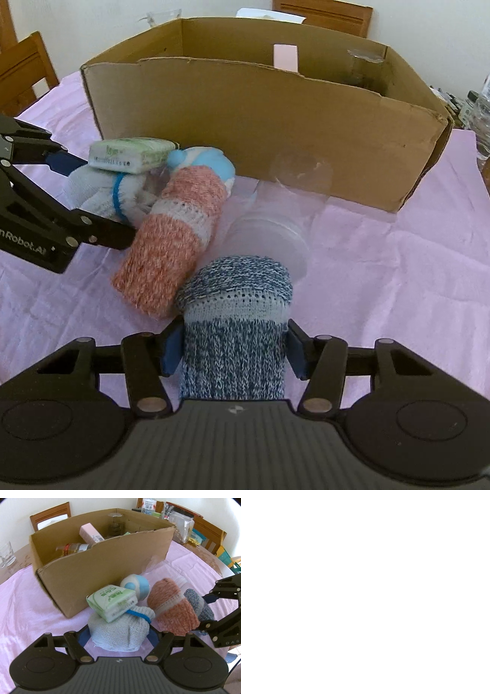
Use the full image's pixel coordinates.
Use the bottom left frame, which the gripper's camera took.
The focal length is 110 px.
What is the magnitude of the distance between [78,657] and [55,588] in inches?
3.55

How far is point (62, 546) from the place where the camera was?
240 millimetres

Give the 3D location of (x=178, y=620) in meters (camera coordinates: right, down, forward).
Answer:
(0.076, 0.027, 0.128)

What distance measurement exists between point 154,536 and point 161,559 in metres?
0.113

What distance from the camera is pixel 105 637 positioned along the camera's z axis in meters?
0.114

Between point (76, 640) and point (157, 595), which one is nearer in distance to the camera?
point (76, 640)

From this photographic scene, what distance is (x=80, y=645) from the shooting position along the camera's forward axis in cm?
7.4

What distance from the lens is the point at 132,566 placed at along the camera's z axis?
18.9cm

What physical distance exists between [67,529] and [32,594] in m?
0.193

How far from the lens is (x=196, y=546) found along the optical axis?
0.385 metres

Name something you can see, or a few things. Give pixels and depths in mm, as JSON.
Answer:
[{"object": "pink carton", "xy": [90, 533], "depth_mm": 252}, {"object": "bottle", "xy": [72, 548], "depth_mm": 236}]

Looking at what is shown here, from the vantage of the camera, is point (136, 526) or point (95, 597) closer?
point (95, 597)

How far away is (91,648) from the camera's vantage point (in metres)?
0.150

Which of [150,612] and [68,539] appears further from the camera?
[68,539]

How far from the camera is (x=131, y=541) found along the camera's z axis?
0.142 metres

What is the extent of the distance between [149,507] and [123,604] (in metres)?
0.485

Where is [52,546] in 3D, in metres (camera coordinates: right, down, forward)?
(-0.184, -0.146, 0.244)

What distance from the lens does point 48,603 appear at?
0.625 ft
